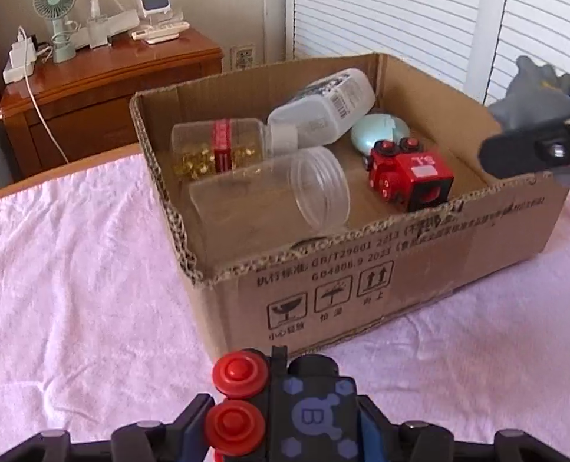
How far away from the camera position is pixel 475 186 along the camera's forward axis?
0.327m

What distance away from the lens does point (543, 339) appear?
0.234 m

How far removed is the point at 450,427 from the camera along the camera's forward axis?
19.5 centimetres

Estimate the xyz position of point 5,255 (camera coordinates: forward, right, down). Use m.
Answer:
(0.295, -0.219, 0.011)

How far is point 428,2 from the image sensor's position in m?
0.726

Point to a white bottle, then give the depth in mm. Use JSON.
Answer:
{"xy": [325, 105], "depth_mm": 324}

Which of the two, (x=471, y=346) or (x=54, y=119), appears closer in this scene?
(x=471, y=346)

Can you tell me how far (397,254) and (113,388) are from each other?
16.5cm

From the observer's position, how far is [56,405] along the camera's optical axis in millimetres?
203

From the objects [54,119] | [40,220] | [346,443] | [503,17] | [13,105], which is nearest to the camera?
[346,443]

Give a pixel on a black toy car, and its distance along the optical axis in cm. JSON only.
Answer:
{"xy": [313, 423], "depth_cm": 12.2}

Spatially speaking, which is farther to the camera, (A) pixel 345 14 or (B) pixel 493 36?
(A) pixel 345 14

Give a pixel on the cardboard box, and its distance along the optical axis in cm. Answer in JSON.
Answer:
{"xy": [407, 282], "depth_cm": 22.8}

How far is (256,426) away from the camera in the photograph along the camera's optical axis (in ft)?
0.398

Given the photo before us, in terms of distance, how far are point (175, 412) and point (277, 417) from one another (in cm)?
10.2

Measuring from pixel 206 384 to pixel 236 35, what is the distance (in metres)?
1.249

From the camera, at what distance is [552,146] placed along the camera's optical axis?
129 mm

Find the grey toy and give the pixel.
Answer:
(525, 87)

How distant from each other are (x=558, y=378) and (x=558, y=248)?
126 mm

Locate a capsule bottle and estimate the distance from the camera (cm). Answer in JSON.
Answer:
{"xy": [218, 149], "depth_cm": 30.4}

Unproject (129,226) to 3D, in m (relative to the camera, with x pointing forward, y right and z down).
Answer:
(0.315, -0.115, -0.005)

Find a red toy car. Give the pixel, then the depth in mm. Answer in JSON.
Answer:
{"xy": [413, 179], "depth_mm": 283}

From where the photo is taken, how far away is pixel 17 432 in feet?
0.620
